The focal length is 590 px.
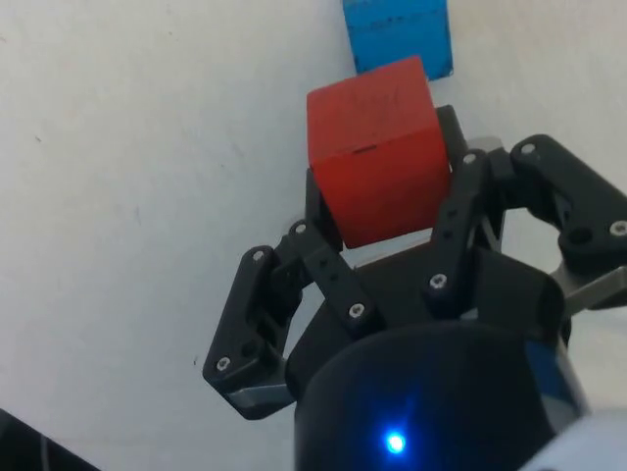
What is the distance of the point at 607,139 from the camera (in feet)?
1.282

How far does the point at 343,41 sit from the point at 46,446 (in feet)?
1.904

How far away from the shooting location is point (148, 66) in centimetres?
36.8

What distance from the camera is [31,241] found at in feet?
1.535

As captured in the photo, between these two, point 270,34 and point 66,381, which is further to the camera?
point 66,381

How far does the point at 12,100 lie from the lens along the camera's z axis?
38.8cm

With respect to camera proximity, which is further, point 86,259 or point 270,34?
point 86,259

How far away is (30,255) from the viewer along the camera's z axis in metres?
0.477

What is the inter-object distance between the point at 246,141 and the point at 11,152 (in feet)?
0.537

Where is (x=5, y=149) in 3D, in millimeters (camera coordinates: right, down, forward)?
(-213, -66, 413)

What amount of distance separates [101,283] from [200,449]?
0.260m

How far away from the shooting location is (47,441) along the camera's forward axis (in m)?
0.685

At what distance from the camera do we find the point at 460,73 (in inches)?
14.33

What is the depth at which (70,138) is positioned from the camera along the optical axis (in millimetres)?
405

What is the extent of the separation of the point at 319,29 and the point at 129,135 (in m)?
0.147

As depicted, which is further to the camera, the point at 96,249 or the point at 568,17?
the point at 96,249

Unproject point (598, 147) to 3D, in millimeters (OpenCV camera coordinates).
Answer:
(186, -65, 395)
